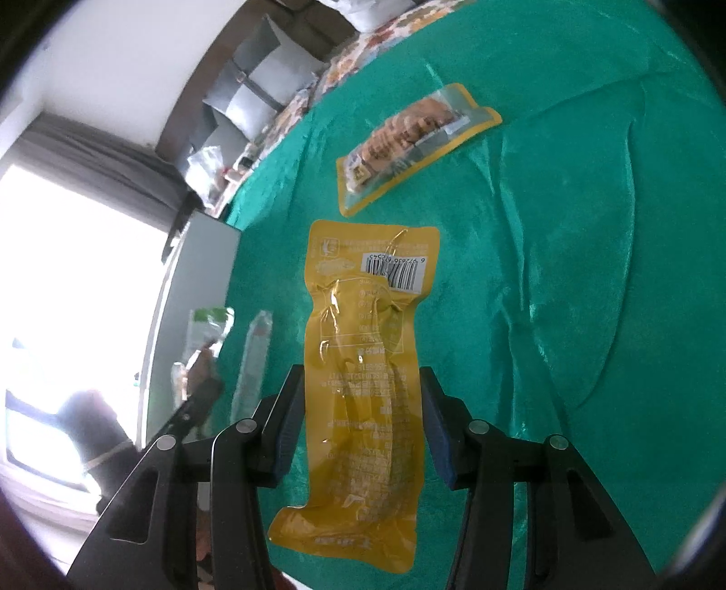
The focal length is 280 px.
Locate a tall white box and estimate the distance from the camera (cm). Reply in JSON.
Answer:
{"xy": [195, 295], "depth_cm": 38.1}

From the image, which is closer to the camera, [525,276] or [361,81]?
[525,276]

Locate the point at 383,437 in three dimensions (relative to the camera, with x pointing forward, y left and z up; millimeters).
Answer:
(96, -9, -52)

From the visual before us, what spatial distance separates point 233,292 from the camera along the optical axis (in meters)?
0.41

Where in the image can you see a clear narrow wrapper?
[254,363]

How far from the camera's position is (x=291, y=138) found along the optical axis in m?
0.49

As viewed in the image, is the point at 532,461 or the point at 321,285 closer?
the point at 532,461

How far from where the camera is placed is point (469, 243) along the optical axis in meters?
0.15

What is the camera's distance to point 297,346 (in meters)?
0.24

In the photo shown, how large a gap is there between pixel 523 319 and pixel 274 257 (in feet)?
0.94

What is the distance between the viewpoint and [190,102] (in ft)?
3.54

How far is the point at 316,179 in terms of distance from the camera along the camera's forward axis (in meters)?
0.32

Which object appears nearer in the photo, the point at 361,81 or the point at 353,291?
the point at 353,291

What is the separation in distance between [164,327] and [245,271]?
150mm

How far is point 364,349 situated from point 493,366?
2.52 inches

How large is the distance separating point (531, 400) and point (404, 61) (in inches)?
17.04

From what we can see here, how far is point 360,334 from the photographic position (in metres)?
0.12

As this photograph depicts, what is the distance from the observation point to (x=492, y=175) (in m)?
0.15

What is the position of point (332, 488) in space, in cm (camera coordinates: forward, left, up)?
(9.3, 1.1, -7.4)
